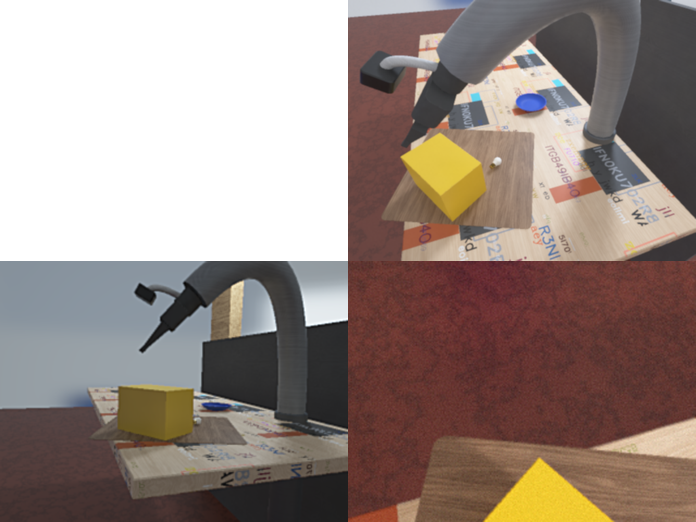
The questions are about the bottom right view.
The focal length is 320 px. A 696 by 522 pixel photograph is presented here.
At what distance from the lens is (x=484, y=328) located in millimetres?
1139

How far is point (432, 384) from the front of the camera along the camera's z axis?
1.031m

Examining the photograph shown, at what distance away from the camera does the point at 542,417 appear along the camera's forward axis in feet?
3.249

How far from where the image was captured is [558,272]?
128.2 centimetres

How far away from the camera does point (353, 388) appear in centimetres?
101.7

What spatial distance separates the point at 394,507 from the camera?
0.265 meters

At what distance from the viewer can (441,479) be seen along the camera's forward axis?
273mm
